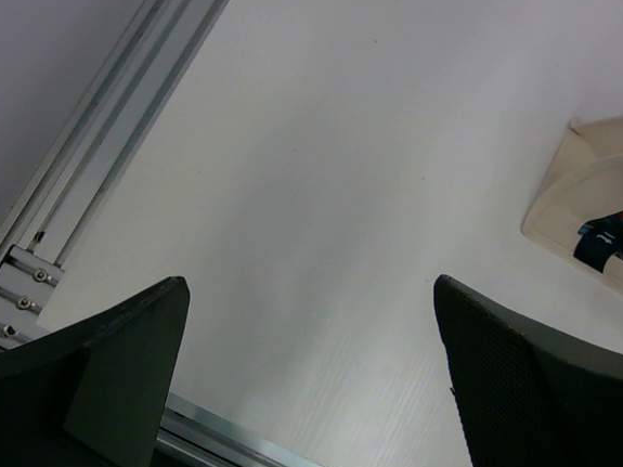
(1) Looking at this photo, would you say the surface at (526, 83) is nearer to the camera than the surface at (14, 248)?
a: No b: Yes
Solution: a
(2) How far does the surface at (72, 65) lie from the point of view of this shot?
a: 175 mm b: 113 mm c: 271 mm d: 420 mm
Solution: d
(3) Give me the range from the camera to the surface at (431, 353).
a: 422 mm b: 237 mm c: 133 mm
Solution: a
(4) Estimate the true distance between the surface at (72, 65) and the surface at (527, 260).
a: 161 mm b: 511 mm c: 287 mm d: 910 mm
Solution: b
